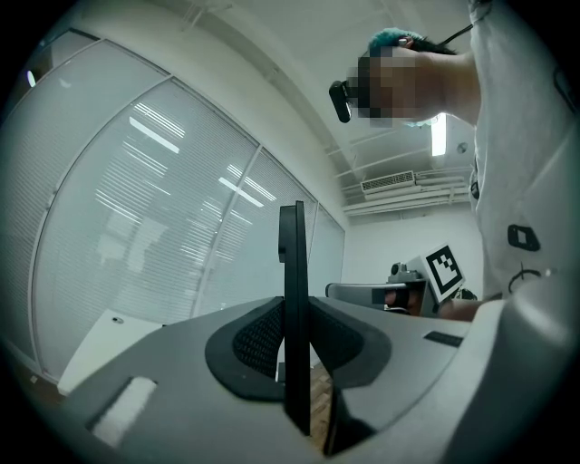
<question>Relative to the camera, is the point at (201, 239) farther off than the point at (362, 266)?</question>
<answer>nope</answer>
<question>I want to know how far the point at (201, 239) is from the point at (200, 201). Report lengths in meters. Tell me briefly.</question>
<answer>About 0.26 meters.</answer>
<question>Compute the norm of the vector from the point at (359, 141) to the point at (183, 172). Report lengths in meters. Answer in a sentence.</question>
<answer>They're about 2.35 meters apart.</answer>
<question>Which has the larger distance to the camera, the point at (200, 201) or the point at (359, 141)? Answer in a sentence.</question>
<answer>That would be the point at (359, 141).</answer>
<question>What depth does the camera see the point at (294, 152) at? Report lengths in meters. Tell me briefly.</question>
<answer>Close to 1.60 meters.</answer>
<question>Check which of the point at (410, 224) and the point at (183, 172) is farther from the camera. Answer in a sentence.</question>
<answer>It would be the point at (410, 224).</answer>
